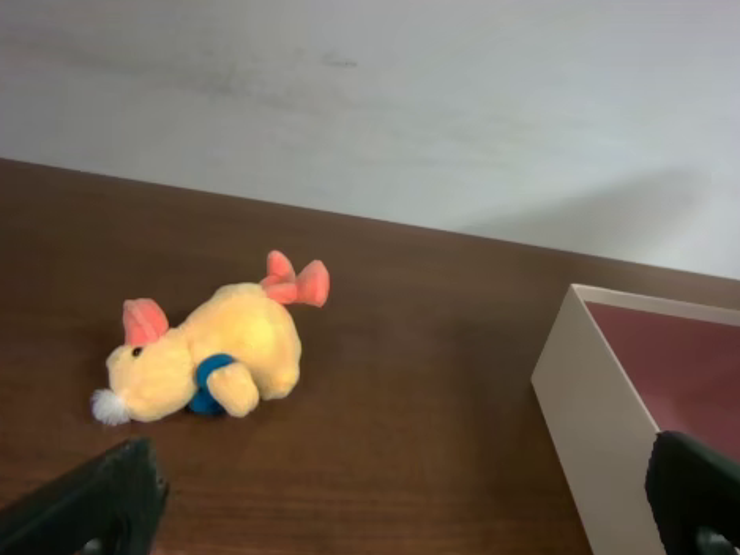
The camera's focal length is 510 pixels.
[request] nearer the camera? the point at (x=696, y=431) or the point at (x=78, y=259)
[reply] point at (x=696, y=431)
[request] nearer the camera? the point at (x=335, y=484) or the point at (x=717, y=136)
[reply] point at (x=335, y=484)
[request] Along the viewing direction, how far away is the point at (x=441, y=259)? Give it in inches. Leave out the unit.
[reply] 22.1
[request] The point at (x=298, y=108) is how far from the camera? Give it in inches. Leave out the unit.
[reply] 22.2
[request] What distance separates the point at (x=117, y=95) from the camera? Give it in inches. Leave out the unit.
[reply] 22.0
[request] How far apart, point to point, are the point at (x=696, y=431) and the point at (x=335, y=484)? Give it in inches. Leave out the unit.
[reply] 11.2
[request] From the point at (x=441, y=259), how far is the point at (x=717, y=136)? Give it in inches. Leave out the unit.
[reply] 14.2
